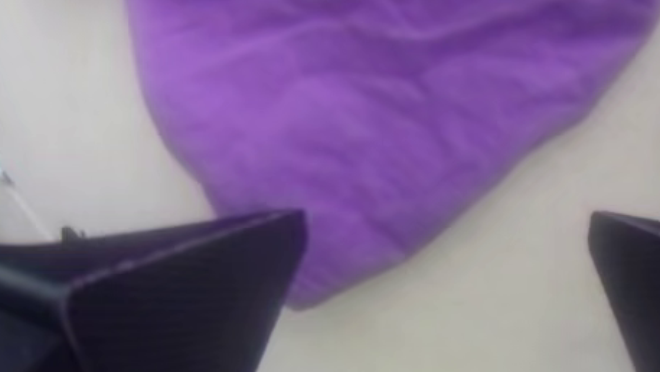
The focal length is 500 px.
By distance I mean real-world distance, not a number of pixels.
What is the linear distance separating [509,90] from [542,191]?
4.6cm

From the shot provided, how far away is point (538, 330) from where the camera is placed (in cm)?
16.5

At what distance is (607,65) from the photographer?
0.325 ft

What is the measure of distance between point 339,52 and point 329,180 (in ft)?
0.115

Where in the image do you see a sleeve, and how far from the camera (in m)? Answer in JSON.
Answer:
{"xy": [366, 97], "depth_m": 0.125}

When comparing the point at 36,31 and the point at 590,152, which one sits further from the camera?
the point at 36,31

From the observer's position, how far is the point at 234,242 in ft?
0.288

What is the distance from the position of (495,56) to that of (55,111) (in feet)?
0.905

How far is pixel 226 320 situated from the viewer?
0.282 feet

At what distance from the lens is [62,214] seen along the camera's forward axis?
13.14 inches

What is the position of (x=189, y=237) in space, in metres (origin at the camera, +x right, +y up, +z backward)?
(-0.023, -0.009, -0.078)

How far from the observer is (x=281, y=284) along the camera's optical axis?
4.23 inches

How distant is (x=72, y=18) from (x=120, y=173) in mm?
87

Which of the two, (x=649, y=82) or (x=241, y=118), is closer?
(x=649, y=82)

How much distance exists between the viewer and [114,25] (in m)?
0.212

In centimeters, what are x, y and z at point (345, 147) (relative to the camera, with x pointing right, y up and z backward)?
(0.4, 1.0, -13.1)

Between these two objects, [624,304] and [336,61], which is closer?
[624,304]

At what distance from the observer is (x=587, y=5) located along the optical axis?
0.091m
